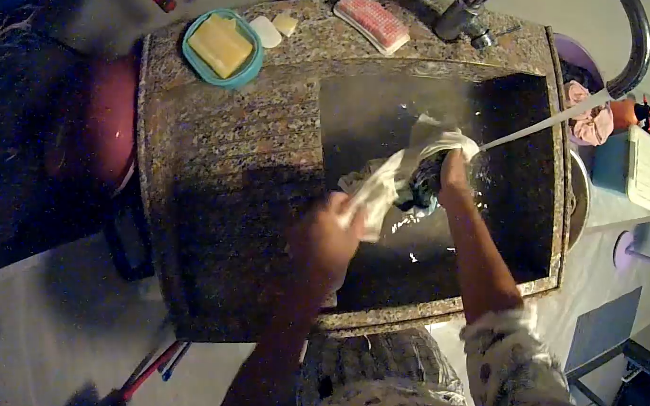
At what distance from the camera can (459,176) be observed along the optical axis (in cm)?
47.2

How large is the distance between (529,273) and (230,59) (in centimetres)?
70.4

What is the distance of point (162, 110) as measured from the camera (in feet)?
1.49

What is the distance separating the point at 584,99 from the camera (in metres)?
0.61

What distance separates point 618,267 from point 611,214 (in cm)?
107.1

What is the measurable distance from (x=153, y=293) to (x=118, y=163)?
28.7 cm

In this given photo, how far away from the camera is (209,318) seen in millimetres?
492

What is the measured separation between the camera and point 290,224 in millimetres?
512

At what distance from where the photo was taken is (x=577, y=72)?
2.043 ft

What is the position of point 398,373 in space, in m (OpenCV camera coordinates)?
(0.141, 0.345, 0.507)

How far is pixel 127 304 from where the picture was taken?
1.724 feet

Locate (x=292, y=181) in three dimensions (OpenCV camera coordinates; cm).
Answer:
(-5.8, -3.9, 52.5)

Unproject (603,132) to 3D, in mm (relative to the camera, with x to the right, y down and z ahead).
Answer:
(869, -258, 592)

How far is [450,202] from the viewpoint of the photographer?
0.46 metres

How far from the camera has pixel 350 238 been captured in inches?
16.12
